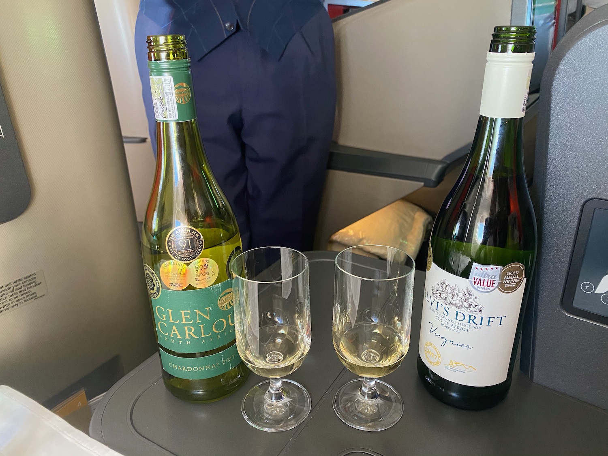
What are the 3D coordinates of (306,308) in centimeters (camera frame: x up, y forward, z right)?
(-7, 42, 0)

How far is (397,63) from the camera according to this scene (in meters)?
0.83

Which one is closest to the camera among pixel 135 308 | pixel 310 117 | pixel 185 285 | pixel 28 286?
pixel 185 285

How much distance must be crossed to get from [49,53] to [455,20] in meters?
0.62

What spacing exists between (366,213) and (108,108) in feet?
1.86

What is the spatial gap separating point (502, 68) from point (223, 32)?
0.54 metres

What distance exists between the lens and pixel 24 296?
0.49 meters

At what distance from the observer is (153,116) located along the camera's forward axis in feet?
2.74

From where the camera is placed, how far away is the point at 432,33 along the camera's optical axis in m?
0.78

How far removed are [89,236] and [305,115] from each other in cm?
44

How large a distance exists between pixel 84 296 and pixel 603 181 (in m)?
0.56

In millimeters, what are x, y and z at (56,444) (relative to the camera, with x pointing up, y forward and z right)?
(-182, 380, -207)

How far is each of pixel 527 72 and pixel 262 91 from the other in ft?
1.71

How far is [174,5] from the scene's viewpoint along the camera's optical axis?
757 mm

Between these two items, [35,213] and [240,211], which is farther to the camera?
[240,211]

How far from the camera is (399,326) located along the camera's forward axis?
16.9 inches

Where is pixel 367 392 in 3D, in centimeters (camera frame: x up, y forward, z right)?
(-16, 44, 6)

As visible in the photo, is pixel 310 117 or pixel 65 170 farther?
pixel 310 117

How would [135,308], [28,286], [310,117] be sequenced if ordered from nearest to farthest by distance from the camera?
[28,286], [135,308], [310,117]

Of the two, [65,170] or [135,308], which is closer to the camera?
[65,170]

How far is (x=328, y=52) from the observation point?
822 mm

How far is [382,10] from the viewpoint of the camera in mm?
799

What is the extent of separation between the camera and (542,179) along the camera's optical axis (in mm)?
407
